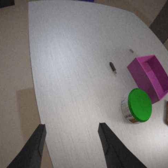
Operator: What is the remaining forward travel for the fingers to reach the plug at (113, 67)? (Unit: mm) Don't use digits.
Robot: one hundred seventy-one millimetres
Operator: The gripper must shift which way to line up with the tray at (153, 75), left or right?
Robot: right
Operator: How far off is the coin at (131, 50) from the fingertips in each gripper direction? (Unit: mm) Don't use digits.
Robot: two hundred thirty-two millimetres right; one hundred one millimetres up; two hundred fifty-nine millimetres forward
